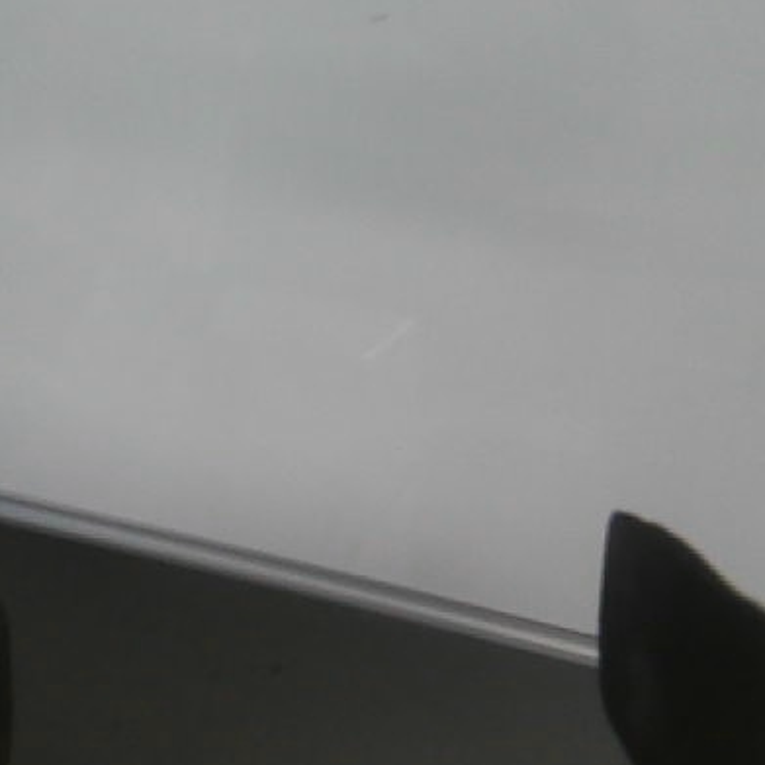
distance from fingertips to the whiteboard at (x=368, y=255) - 0.251 m
